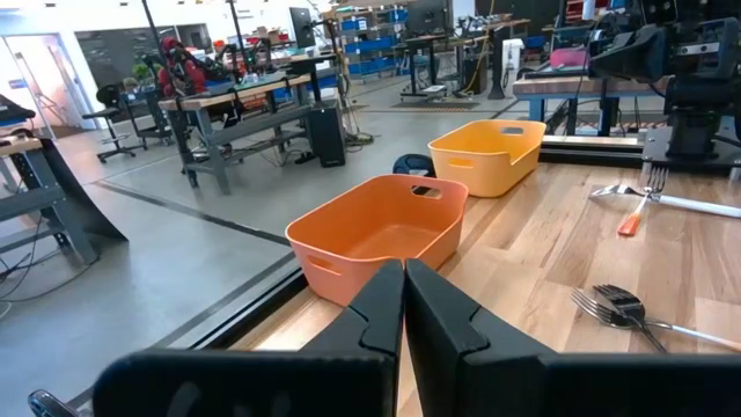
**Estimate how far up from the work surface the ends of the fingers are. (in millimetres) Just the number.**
194

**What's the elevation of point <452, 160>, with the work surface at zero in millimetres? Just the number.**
56

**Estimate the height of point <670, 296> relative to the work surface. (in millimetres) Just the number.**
0

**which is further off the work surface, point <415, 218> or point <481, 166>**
point <481, 166>

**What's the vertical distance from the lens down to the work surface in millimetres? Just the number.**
260

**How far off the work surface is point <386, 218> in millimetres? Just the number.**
18

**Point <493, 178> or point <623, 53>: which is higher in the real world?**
point <623, 53>

